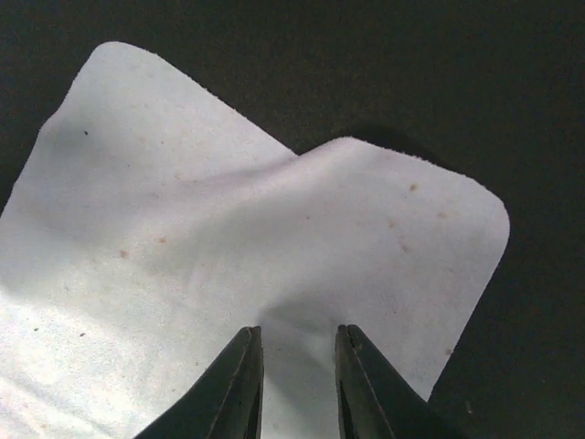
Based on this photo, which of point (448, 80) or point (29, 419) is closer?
point (448, 80)

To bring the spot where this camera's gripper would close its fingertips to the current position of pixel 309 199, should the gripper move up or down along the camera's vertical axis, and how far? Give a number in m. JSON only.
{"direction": "up", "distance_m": 0.039}

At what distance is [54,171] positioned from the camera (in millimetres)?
103

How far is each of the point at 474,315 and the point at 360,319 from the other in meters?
0.029

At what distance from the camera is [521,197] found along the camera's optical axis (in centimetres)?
8.9

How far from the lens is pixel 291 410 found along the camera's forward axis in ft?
0.324

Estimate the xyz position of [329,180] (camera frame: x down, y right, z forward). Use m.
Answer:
(-0.011, 0.011, 0.094)

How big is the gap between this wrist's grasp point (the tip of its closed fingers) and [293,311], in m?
0.009

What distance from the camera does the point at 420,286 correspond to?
9.3 centimetres

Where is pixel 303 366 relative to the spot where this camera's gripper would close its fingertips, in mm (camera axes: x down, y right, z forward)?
(7, 1, 3)

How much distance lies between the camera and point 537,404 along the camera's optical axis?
3.63 inches

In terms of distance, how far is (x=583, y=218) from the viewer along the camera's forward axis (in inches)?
3.45

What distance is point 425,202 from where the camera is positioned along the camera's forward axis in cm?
9.2

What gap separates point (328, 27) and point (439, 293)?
0.074 m

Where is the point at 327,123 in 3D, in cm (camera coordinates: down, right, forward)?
(-2.5, 1.0, 9.3)

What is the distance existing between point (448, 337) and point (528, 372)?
0.073 ft

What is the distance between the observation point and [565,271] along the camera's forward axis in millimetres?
89

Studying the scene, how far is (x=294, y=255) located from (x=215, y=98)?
1.86 inches

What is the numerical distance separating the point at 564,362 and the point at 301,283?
0.070 m

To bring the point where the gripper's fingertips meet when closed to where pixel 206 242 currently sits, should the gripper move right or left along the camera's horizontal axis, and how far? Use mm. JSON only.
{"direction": "left", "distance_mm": 26}

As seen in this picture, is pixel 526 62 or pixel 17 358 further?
pixel 17 358

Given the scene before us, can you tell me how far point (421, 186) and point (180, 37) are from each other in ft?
0.247

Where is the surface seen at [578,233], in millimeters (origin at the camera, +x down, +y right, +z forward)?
(3, 72, 88)

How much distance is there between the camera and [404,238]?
93mm
